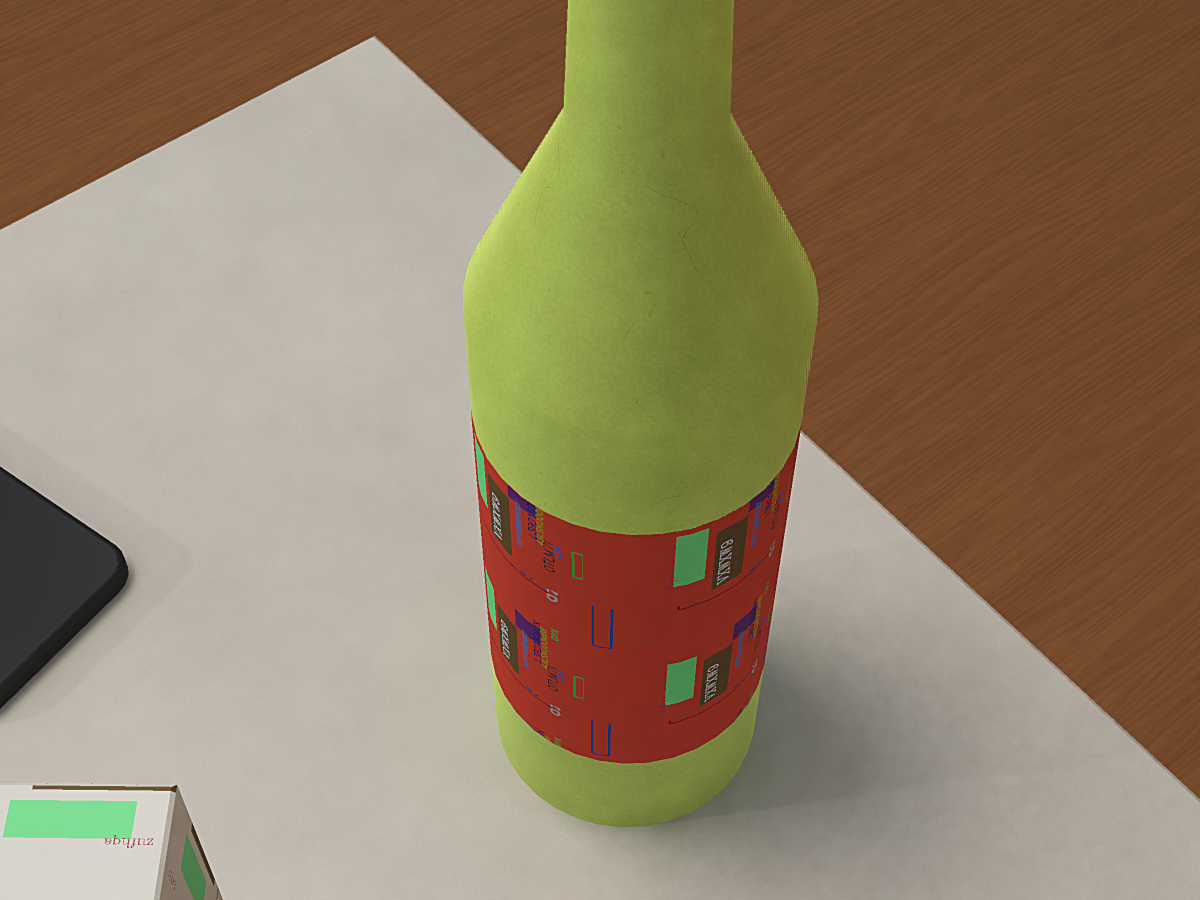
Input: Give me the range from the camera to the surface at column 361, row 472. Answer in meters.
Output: 0.602 m
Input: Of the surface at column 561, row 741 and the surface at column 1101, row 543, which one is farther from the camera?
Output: the surface at column 1101, row 543
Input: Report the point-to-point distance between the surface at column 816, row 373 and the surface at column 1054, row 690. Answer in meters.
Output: 1.098 m
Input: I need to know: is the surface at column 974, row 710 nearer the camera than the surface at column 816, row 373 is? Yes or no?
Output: yes
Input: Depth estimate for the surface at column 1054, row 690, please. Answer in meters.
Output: 0.557 m
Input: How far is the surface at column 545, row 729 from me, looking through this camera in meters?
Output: 0.498 m
